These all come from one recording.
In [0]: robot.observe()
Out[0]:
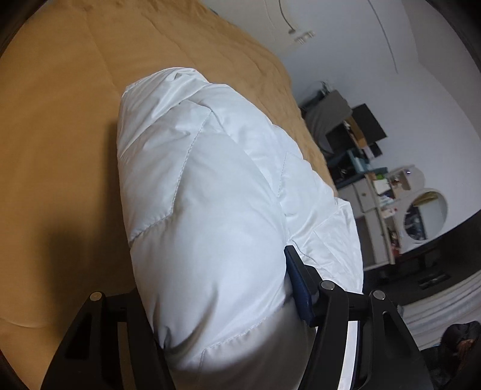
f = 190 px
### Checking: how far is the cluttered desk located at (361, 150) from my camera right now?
57.0 inches.

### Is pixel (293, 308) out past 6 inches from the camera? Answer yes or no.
No.

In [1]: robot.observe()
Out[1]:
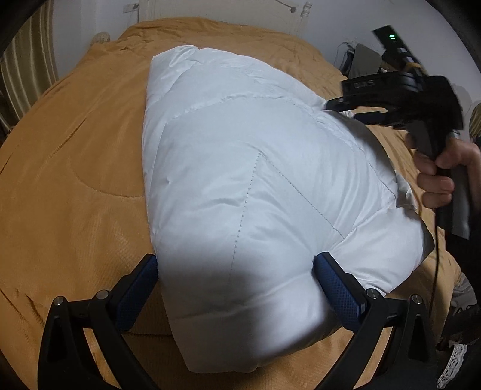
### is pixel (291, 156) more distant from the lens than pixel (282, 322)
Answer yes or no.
Yes.

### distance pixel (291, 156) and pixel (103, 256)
6.4 inches.

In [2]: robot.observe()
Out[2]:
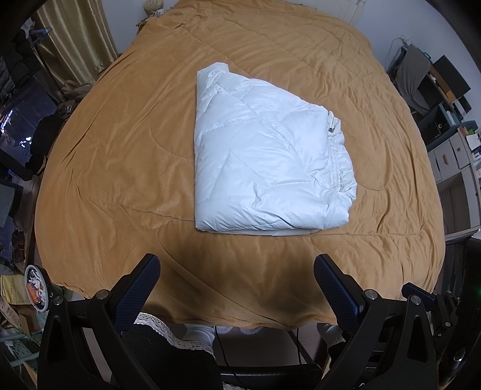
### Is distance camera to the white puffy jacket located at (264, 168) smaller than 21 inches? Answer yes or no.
Yes.

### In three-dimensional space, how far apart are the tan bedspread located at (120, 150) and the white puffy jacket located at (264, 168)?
13.3 inches.

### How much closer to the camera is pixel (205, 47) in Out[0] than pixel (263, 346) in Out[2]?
5.1 inches.

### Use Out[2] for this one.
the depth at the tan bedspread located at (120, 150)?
14.5 inches.

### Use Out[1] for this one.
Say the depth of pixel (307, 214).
4.3 inches.

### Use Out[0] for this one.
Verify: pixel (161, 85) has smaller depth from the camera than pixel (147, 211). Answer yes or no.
No.

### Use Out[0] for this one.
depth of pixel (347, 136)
57.6 inches.

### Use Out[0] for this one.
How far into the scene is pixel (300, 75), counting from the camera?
60.1 inches.

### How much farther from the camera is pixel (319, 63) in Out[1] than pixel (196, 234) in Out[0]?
30.8 inches.

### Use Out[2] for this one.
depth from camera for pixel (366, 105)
20.4 inches.

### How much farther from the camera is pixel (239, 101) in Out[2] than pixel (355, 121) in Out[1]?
5.0 inches.

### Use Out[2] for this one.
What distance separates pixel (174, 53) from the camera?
19.7 inches.

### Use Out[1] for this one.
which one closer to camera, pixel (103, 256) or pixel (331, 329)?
Pixel (331, 329).

